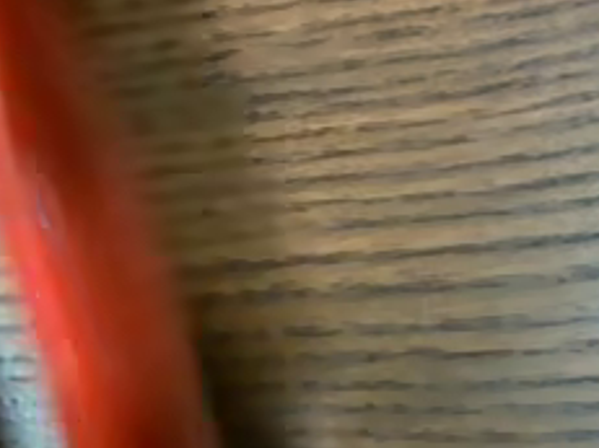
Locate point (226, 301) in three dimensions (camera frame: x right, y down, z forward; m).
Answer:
(-0.008, 0.008, 0.088)

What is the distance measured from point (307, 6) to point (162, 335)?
0.109ft

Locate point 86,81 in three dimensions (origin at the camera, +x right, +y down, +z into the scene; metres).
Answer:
(-0.020, -0.013, 0.076)

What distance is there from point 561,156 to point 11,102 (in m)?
0.051

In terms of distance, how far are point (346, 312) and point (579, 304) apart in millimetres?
23

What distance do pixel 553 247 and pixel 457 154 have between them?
0.014 meters

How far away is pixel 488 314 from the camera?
0.089m

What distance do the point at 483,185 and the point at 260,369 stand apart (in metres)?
0.030

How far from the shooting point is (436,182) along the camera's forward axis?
3.29 inches

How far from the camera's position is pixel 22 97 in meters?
0.069

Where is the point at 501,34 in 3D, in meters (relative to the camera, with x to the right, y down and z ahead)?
(0.018, -0.017, 0.078)

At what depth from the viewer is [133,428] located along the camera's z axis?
0.077 metres

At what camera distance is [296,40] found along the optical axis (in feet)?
0.256

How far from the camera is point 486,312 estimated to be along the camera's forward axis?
89 mm

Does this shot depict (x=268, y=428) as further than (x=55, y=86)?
Yes

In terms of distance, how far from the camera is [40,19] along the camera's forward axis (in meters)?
0.071

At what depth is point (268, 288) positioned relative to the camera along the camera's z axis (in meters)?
0.088

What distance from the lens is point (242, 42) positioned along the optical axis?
0.078 metres

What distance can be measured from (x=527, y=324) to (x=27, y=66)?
0.184 ft

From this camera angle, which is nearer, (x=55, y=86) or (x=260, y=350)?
(x=55, y=86)
